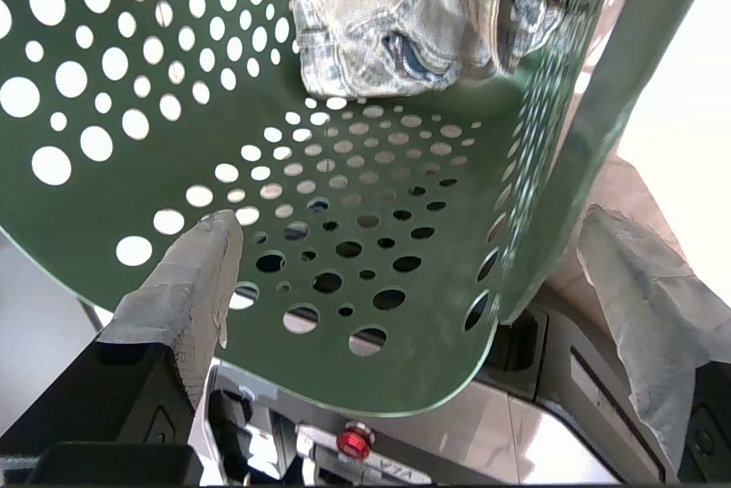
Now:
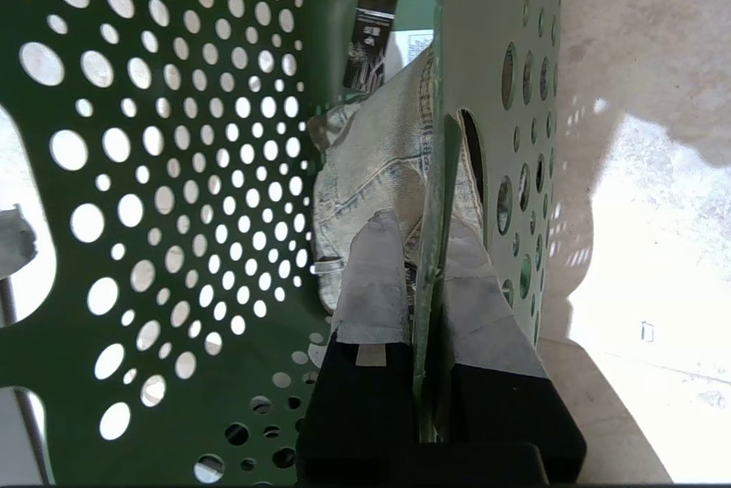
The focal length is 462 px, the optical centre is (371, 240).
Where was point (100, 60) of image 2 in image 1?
out of view
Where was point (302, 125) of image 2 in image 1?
out of view
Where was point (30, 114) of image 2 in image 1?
out of view
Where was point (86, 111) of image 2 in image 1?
out of view
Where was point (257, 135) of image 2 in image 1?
out of view
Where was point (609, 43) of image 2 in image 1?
out of view
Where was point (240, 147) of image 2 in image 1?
out of view
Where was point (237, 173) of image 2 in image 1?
out of view
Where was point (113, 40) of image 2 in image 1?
out of view
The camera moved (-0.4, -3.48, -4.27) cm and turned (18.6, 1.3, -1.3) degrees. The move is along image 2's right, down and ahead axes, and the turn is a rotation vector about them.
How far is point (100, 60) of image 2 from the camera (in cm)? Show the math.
Same point in image 1: out of view, so can't triangulate
Depth: about 21.9 cm
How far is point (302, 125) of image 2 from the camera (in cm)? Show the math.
Same point in image 1: out of view, so can't triangulate
Depth: about 37.5 cm
